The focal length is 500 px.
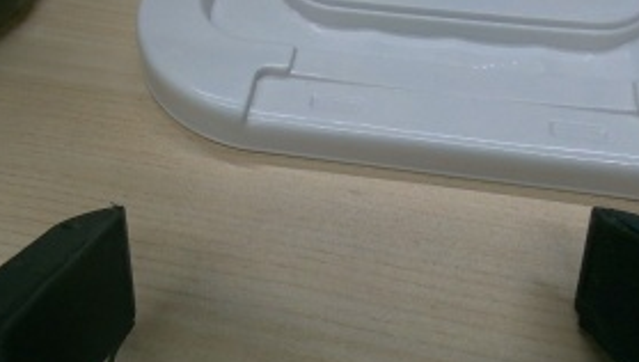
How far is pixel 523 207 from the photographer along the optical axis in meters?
0.112

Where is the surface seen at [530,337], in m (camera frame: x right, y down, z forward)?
(0.041, 0.031, 0.098)

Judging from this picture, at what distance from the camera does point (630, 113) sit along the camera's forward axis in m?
0.112

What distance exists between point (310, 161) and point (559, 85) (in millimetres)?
61

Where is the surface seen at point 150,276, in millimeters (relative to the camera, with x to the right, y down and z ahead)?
(-37, 21, 107)

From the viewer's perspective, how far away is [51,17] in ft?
0.490

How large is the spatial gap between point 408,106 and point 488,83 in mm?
21

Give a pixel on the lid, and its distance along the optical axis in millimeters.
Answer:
[468, 56], 129 millimeters

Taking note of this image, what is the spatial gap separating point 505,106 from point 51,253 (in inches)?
3.79

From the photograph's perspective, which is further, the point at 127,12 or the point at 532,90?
the point at 127,12

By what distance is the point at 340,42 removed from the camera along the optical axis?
13.2cm

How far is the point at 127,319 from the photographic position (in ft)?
0.253

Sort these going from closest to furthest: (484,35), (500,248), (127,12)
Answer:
1. (500,248)
2. (484,35)
3. (127,12)

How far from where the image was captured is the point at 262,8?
13.8 cm

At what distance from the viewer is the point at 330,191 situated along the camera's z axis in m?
0.116

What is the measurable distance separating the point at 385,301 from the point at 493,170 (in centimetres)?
3.8

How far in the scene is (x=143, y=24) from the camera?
12.9 centimetres

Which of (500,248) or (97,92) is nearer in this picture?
(500,248)
